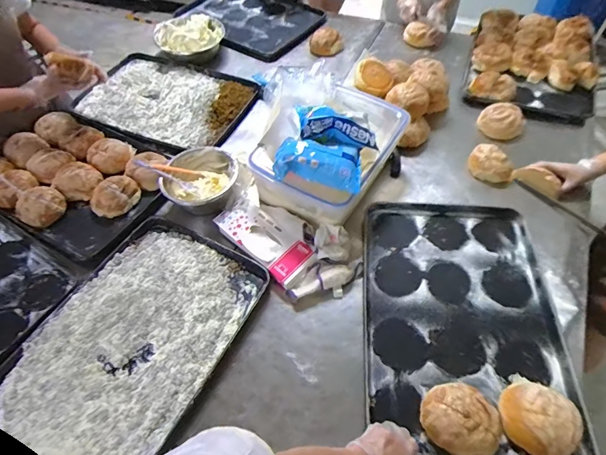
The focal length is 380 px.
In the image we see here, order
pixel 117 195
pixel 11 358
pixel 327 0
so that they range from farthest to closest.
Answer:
pixel 327 0 → pixel 117 195 → pixel 11 358

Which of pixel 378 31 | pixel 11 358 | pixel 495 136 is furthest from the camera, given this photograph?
pixel 378 31

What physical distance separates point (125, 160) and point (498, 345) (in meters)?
1.06

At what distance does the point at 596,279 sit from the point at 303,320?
766 millimetres

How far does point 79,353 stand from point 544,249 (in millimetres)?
1075

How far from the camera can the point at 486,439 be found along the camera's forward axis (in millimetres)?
674

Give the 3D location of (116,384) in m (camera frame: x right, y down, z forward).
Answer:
(-0.379, 0.318, 0.763)

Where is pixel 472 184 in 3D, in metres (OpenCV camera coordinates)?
(0.467, -0.119, 1.072)

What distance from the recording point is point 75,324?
825 mm

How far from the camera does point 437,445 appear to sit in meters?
0.71

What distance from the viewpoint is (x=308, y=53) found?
144.9 cm

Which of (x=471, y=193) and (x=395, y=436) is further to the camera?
(x=471, y=193)

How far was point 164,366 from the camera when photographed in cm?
77.6

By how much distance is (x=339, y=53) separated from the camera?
1.41m

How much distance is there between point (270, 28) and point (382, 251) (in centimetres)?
112.8

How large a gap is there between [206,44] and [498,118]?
3.322ft

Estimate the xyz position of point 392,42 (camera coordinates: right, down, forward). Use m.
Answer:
(0.341, -0.707, 1.477)

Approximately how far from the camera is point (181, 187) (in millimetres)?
1014

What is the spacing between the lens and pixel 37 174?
3.419 feet

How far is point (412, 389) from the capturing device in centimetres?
78.3

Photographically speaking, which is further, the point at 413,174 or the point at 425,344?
the point at 413,174

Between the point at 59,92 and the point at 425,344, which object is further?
the point at 59,92

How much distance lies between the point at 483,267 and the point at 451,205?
0.19 metres
